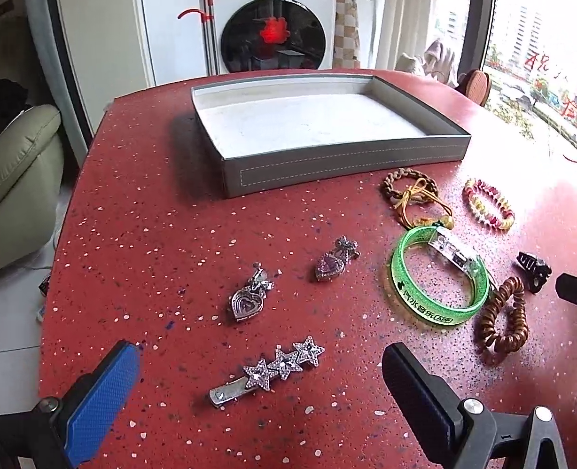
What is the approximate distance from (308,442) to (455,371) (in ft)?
0.310

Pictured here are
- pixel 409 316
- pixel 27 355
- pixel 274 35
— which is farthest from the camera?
pixel 274 35

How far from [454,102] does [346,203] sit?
0.477 m

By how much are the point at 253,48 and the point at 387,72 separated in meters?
0.809

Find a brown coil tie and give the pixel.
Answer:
(503,317)

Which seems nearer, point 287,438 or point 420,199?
point 287,438

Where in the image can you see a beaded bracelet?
[489,204]

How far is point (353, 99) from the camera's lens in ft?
1.314

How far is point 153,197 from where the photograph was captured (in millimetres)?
232

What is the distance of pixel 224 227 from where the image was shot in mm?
207

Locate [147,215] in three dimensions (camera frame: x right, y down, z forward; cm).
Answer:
(-11.3, -1.7, 21.6)

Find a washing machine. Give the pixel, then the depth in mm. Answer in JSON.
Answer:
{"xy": [273, 23], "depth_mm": 1056}

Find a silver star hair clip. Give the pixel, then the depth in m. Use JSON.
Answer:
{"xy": [269, 373], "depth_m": 0.128}

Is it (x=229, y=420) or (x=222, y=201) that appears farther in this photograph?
(x=222, y=201)

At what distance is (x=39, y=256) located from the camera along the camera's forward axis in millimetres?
829

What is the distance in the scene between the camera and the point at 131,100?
419 mm

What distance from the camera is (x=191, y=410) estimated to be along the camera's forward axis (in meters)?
0.121

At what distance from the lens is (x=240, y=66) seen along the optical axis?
3.813 ft

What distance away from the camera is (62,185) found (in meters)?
1.013

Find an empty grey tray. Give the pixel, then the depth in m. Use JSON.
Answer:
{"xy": [346, 164], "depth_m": 0.249}

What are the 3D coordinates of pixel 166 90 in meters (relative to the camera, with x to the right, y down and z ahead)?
(-0.210, -0.265, 0.442)

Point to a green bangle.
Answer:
(438, 277)

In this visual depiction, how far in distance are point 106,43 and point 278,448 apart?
1.104 meters
